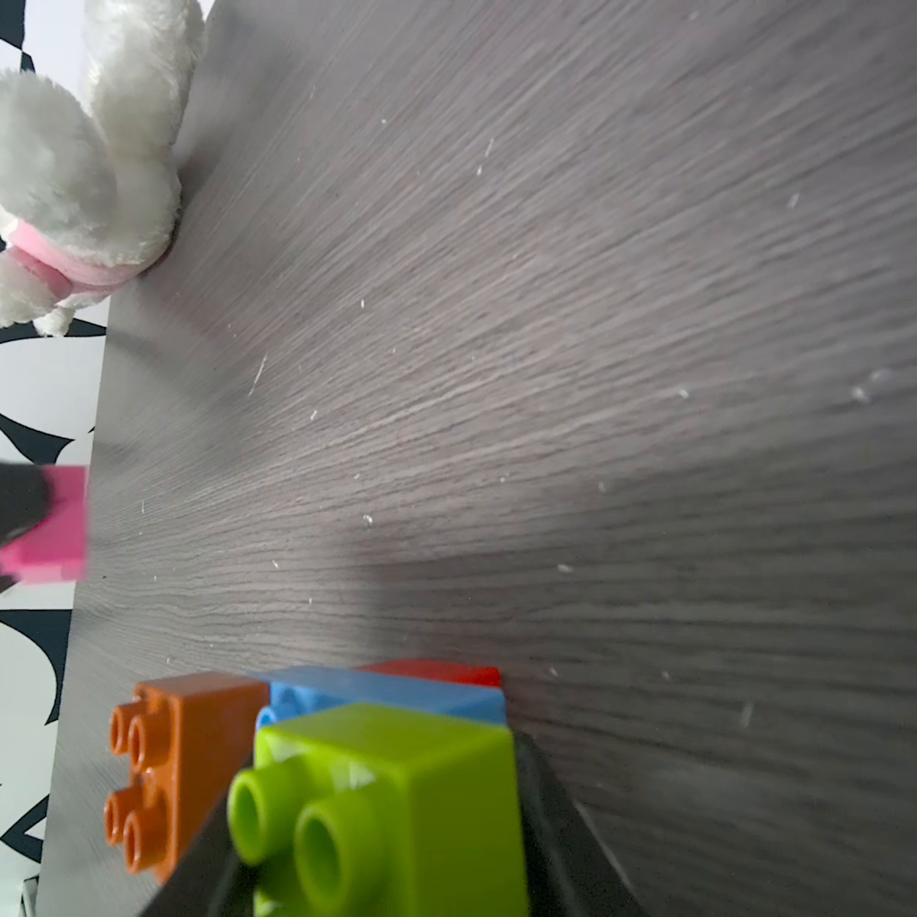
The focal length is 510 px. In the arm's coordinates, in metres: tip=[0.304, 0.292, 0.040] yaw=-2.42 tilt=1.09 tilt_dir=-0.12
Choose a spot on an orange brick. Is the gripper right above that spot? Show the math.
Orange brick: at (183, 763)
Where the gripper would land: (504, 737)
Error right in the picture ≈ -0.023 m
Error up in the picture ≈ -0.001 m
Picture right, in the arm's axes = (cos(yaw), sin(yaw)) = (cos(-2.42), sin(-2.42)) = (-0.751, -0.661)
Picture up, in the arm's axes = (-sin(yaw), cos(yaw)) = (0.661, -0.751)
Move = error right · picture right + error up · picture up = -0.023 · (-0.751, -0.661) + (-0.001) · (0.661, -0.751) = (0.017, 0.016) m
New position = tip + move = (0.304, 0.292) + (0.017, 0.016) = (0.321, 0.308) m
Distance to move = √(0.017² + 0.016²) = 0.023 m
Lined up (within 0.02 m)? 0.023 ≥ 0.02, so no
